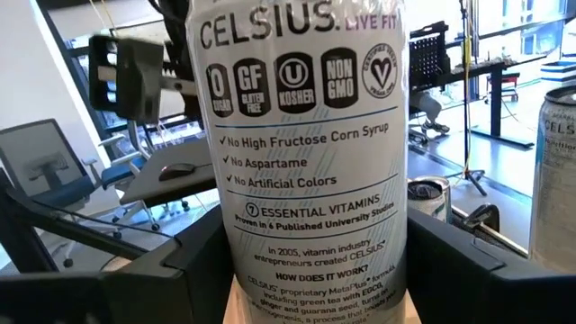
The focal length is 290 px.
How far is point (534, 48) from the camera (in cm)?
364.9
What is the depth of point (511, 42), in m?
3.581
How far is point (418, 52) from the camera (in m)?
2.083
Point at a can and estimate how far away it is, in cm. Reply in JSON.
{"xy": [301, 61], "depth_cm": 5.9}
